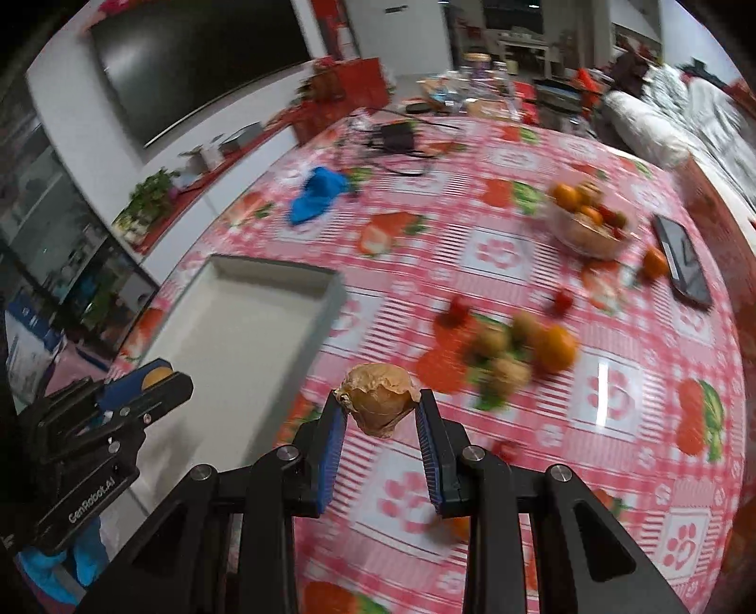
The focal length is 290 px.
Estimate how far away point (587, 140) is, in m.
0.395
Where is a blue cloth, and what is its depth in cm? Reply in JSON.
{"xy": [319, 191], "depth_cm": 38.4}
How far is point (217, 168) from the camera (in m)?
1.418
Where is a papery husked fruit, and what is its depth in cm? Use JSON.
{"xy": [378, 399], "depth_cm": 10.8}
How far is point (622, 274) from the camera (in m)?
0.229
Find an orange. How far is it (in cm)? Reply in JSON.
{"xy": [558, 347], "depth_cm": 18.0}
